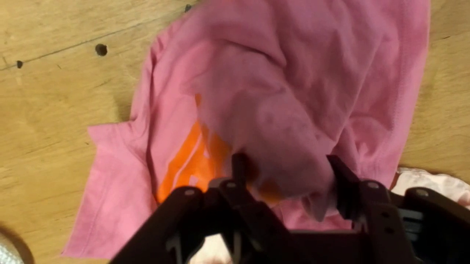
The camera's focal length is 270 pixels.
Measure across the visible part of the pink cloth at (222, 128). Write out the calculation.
True span ≈ 26.0 cm
Opposite edges: (89, 128), (408, 128)
Span in the image = 408 - 89 = 319 px
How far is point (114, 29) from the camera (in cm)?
21.2
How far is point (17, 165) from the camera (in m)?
0.251
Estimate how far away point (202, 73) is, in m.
0.199
